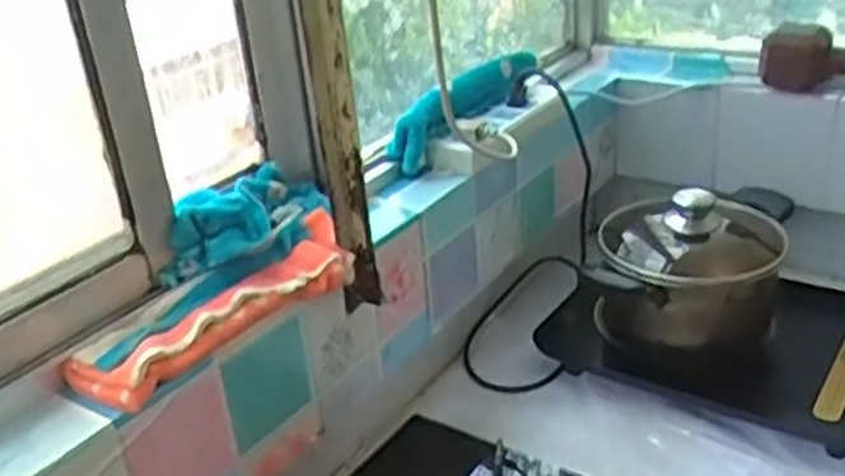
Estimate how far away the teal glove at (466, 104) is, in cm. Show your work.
Edges: (390, 160), (522, 50)
True span ~ 21.3 cm
Span in pixels = sqrt((522 - 390)**2 + (160 - 50)**2) = 172 px
Focal length ~ 870 px
Distance = focal length * true span / span in pixels = 870 * 21.3 / 172 = 107.7 cm
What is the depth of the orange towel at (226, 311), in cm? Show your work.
Edges: (74, 391), (335, 233)
True span ~ 25.3 cm
Span in pixels = sqrt((335 - 74)**2 + (391 - 233)**2) = 305 px
Distance = focal length * true span / span in pixels = 870 * 25.3 / 305 = 72.2 cm
